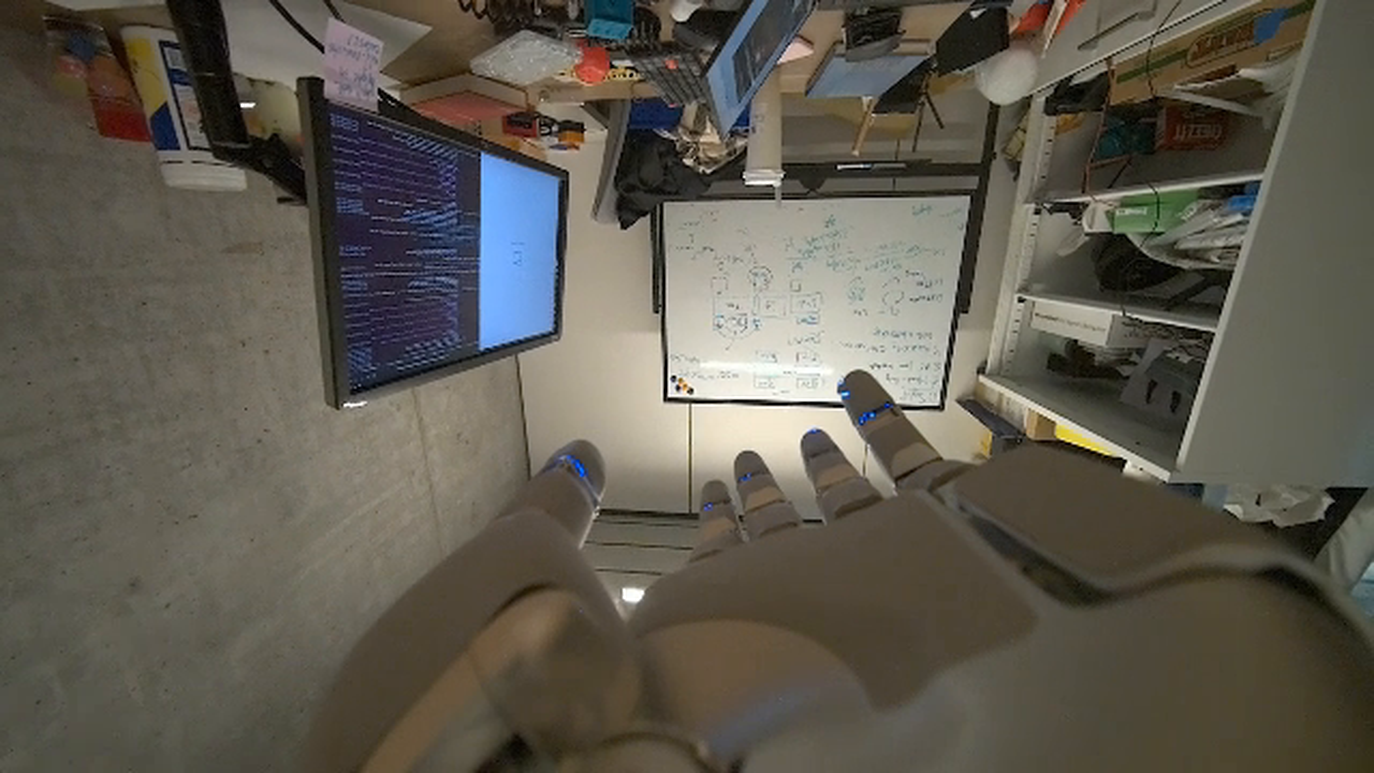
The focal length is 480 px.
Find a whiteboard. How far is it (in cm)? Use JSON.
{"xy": [812, 280], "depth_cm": 190.8}
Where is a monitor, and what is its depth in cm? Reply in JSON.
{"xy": [436, 207], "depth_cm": 76.2}
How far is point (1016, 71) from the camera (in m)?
1.27
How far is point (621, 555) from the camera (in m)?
2.26
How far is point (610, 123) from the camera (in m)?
1.38
